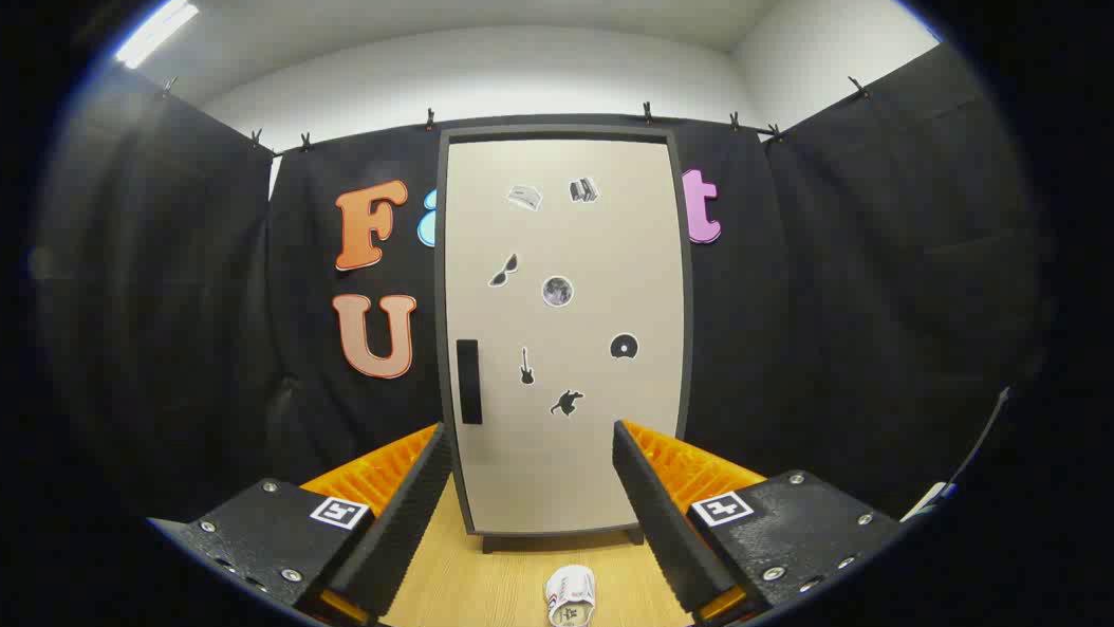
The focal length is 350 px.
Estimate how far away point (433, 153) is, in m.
1.007
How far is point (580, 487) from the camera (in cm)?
46.9
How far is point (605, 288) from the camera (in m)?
0.465
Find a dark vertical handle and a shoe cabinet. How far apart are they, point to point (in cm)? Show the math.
Dark vertical handle: pixel (469, 381), depth: about 45.7 cm
Shoe cabinet: pixel (564, 333), depth: about 46.4 cm
Offset in the image plane: about 15.2 cm
Depth offset = 46.4 - 45.7 = 0.7 cm
Total distance = sqrt(offset in the image plane^2 + depth offset^2) = sqrt(15.2^2 + 0.7^2) = 15.2 cm
